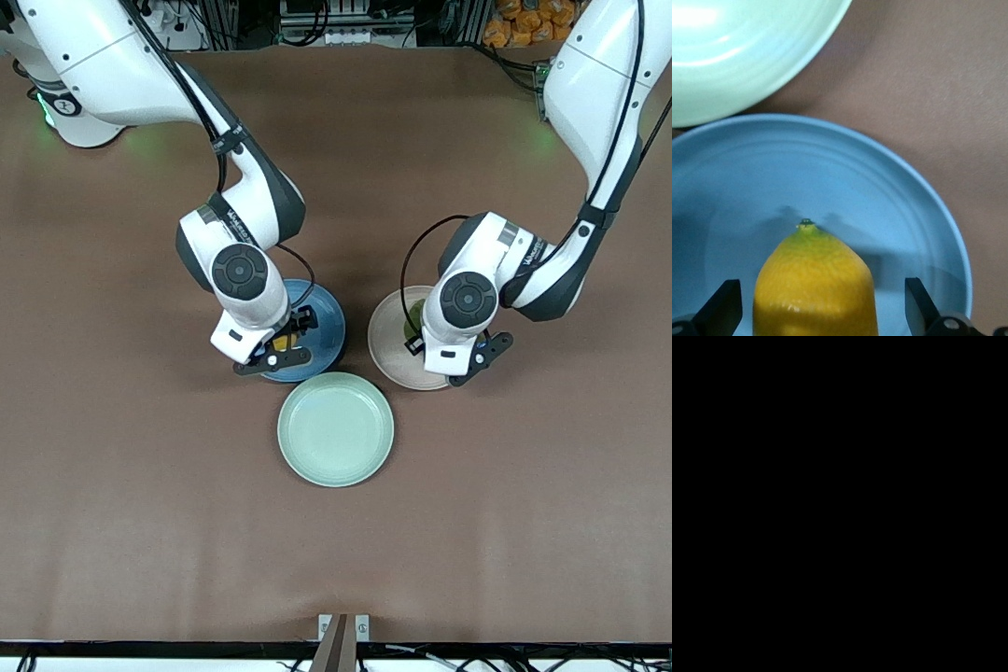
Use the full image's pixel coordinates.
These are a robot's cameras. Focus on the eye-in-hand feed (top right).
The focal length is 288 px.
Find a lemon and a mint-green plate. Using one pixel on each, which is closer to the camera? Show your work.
Lemon: pixel (815, 292), depth ≈ 11.3 cm
Mint-green plate: pixel (715, 66), depth ≈ 13.5 cm
Compare the depths: 11.3 < 13.5
Closer to the camera: lemon
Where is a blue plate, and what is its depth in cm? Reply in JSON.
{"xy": [915, 192], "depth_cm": 14.1}
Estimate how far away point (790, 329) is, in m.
0.110
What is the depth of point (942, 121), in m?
0.147
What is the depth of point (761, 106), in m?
0.147
